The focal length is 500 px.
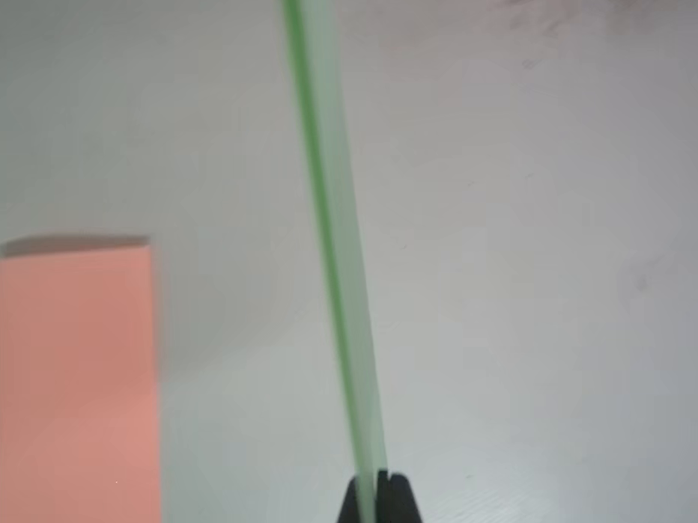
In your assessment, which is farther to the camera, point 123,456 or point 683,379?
point 683,379

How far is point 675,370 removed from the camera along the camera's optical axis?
426 mm

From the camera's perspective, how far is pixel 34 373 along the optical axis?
388 mm

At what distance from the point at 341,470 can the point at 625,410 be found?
0.24 m

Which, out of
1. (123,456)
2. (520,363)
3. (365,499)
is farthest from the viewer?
(520,363)

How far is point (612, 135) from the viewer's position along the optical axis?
44.4 cm

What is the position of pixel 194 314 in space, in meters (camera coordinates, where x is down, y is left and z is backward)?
(0.036, 0.117, -0.400)

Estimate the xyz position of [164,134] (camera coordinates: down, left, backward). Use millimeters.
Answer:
(-98, 149, -413)

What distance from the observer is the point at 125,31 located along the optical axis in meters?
0.42

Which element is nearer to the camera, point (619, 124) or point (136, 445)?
point (136, 445)

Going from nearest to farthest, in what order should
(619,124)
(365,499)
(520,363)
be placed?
(365,499) < (520,363) < (619,124)

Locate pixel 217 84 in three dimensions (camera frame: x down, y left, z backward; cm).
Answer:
(-14.1, 11.0, -42.1)

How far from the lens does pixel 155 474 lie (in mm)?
388

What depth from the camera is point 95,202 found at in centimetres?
40.4

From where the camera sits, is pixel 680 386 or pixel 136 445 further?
pixel 680 386

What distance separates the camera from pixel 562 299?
1.391 feet

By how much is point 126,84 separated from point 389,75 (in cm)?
21.9

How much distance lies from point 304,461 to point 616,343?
0.27 metres

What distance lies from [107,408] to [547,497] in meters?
0.34

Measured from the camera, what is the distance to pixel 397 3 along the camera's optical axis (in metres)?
0.44

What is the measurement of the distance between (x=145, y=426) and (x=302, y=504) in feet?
0.41

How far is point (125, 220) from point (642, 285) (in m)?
0.44

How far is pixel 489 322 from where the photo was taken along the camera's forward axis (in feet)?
1.37
